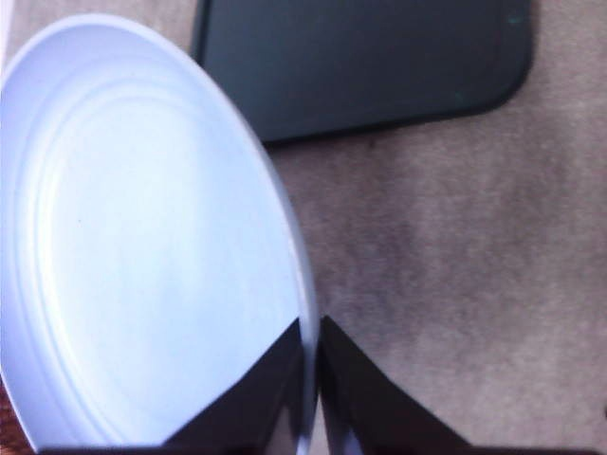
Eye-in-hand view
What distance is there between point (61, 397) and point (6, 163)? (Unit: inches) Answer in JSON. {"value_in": 4.5}
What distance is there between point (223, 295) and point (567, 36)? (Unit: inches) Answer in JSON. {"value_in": 7.4}
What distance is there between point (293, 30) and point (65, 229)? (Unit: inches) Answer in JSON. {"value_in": 7.7}
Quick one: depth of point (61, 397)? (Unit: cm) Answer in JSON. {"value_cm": 20.9}
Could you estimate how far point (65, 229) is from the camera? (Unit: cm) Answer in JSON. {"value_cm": 20.7}
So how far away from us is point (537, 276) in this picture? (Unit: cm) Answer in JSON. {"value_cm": 18.4}
